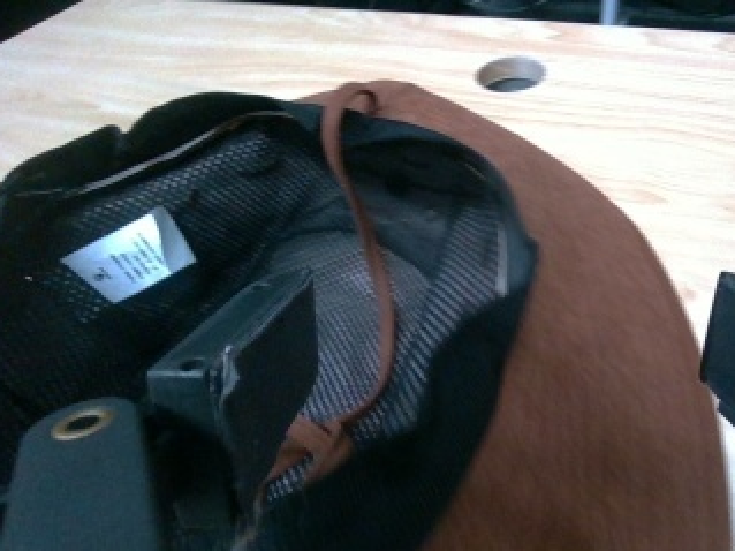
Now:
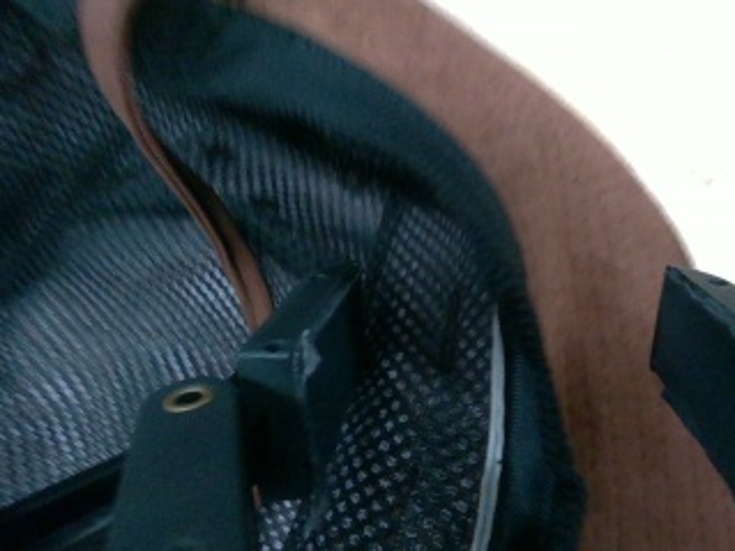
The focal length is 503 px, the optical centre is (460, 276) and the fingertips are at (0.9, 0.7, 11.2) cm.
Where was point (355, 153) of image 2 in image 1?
[430, 187]
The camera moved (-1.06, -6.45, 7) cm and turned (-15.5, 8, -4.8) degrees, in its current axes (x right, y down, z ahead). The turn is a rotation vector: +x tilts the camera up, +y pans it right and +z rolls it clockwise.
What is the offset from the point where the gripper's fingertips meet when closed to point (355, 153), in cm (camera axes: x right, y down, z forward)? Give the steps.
Match in image 1: (430, 187)
Lens distortion: small
Corrected for the turn = (430, 187) rotated by (15.5, -8, 4.8) degrees = (367, 27)
Shift in y = 27 - 153 = -126 px
Pixels from centre = 27 - 276 = -249 px
Depth = (focal length × move down - pixels from centre × move ahead) / shift = (503 × (-6.45) - (-249) × 7) / (-126) = (-3244.35 - (-1743)) / (-126) = -1501.35 / (-126) = 11.9 cm
Right of the camera = (x - centre x) × depth / focal length = (355 - 460) × 11.9 / 503 = -2.5 cm
Down from the camera = (y - centre y) × depth / focal length = (153 - 276) × 11.9 / 503 = -2.9 cm
From the fingertips = (right, down, depth) - fingertips = (-2.5, -2.9, 11.9) - (0.9, 0.7, 11.2) = (-3.4, -3.6, 0.7) cm
Is that point where the fingertips would close? no
